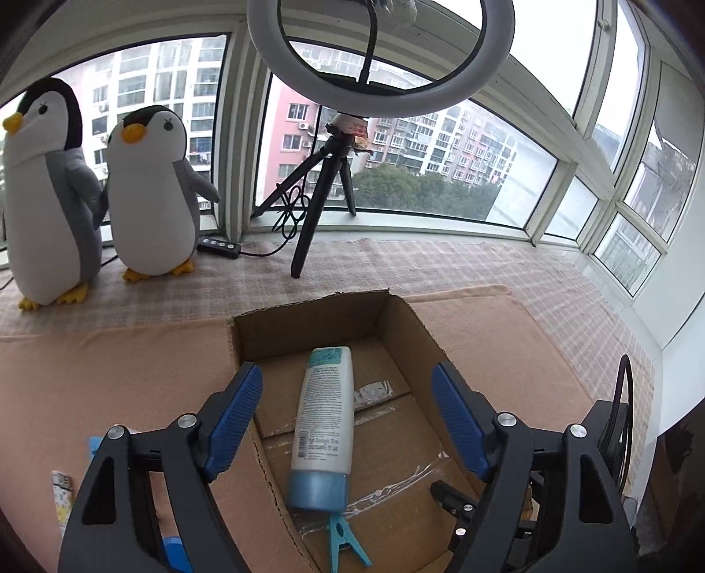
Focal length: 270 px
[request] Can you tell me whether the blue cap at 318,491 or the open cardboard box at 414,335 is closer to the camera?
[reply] The blue cap is closer to the camera.
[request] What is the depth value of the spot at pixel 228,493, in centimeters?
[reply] Estimated at 14.8 cm.
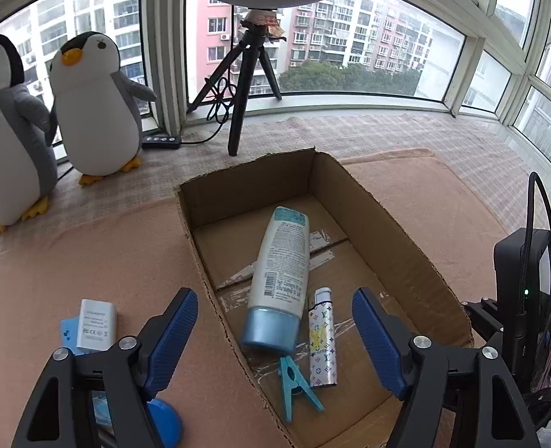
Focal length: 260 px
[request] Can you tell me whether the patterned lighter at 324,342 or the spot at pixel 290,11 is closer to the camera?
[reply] The patterned lighter at 324,342 is closer to the camera.
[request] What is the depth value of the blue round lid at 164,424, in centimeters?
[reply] Estimated at 12.9 cm.
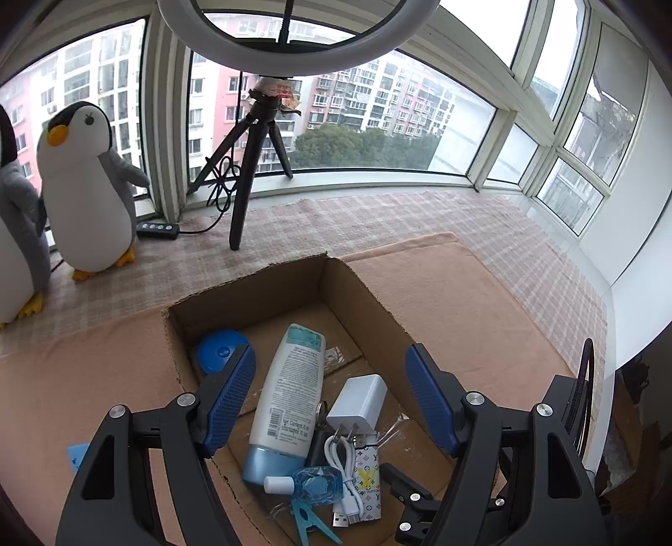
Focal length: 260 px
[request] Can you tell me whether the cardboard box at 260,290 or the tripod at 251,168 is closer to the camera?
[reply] The cardboard box is closer to the camera.
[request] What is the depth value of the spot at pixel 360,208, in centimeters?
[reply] Estimated at 45.1 cm.
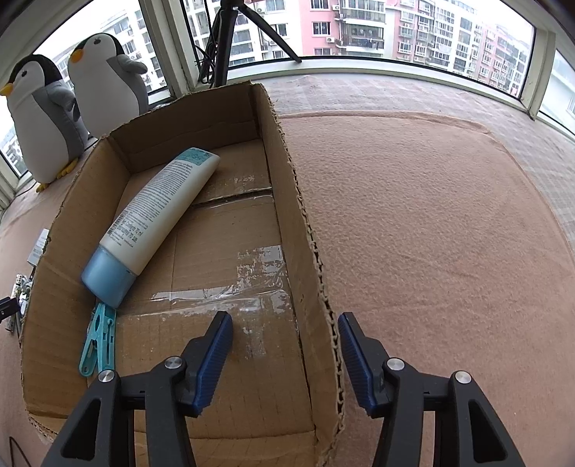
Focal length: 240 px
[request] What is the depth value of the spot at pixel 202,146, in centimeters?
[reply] Estimated at 21.5 cm.
